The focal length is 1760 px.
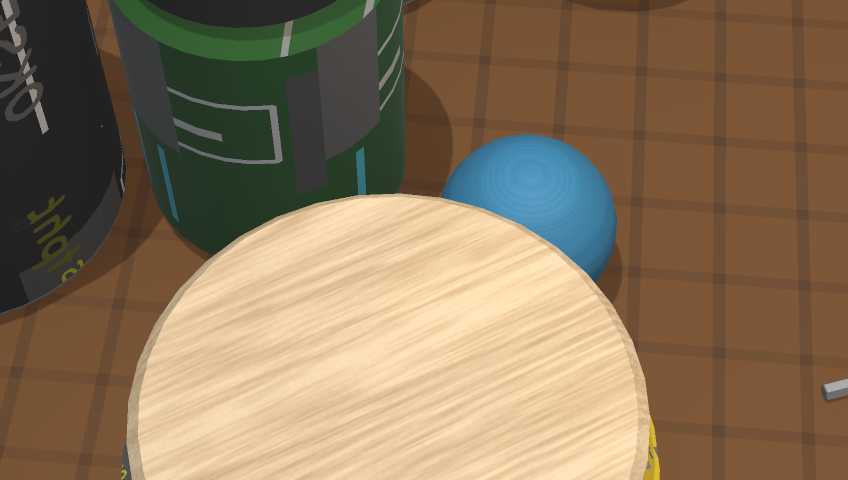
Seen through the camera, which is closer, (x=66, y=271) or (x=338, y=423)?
(x=338, y=423)

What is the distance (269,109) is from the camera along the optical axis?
34.9cm

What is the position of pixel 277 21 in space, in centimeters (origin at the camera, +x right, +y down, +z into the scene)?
(-2.8, -4.1, 33.1)

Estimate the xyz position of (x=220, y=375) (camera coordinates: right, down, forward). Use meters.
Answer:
(-0.031, 0.021, 0.271)

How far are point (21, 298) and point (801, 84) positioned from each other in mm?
195

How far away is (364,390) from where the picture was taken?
0.885 feet

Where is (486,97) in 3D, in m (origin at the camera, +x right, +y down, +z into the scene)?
(0.015, -0.035, 0.432)

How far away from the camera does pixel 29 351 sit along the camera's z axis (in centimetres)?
39.5

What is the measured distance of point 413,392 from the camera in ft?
0.884

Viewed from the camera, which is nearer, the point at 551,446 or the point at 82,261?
the point at 551,446

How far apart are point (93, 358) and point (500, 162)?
102 millimetres

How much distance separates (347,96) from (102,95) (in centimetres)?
6.1

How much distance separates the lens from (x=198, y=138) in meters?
0.361

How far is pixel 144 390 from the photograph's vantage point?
0.270 m

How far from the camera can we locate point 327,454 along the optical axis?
0.264 metres

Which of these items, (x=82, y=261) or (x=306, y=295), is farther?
(x=82, y=261)

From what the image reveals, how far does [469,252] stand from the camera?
11.14 inches

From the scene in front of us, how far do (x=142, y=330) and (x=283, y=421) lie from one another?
137mm

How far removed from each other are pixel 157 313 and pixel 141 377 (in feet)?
0.425

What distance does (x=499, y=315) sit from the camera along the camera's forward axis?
277mm

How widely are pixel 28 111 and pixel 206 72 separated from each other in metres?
0.038
